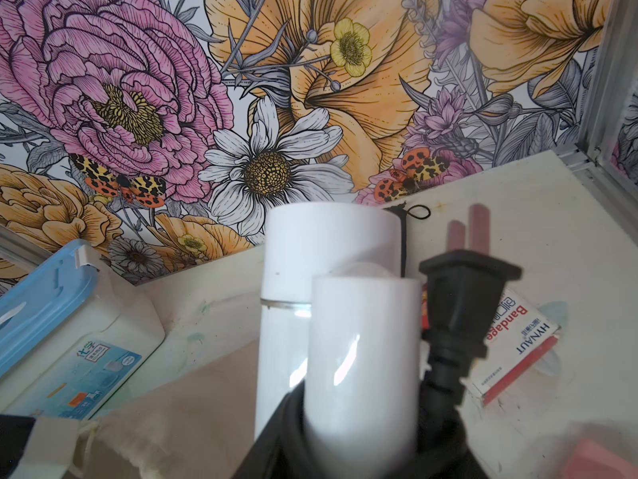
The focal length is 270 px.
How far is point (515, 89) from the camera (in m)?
0.436
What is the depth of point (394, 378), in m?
0.069
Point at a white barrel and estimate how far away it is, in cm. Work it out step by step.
Pixel: (362, 378)
Edge pixels: (307, 372), (418, 376)
Apparent size = √((418 - 307)² + (376 - 372)²) = 111 px
True size ≈ 3.0 cm
Distance = focal length × true size / apparent size = 270 × 3.0 / 111 = 7.3 cm
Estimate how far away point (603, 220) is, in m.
0.361
